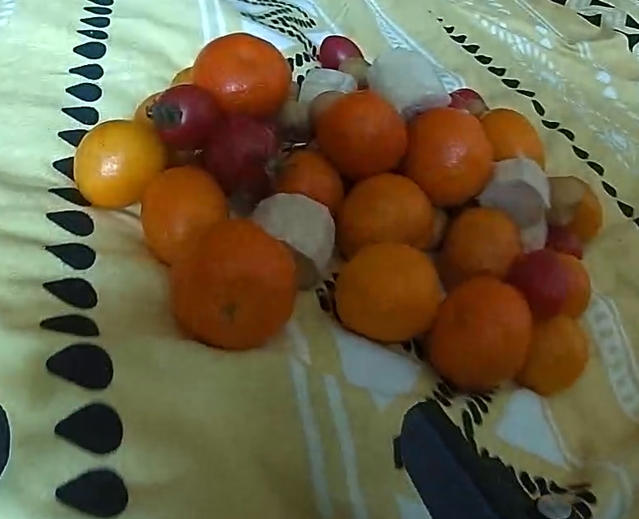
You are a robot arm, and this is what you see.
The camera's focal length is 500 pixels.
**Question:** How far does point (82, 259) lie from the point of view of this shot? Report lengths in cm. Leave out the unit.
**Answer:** 16.1

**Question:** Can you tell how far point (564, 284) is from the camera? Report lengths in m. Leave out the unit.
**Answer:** 0.180

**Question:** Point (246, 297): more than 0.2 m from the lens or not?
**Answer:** No

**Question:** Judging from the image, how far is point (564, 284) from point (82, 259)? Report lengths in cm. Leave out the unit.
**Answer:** 18.1

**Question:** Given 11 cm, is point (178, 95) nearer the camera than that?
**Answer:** No

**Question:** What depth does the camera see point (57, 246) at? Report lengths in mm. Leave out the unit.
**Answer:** 159

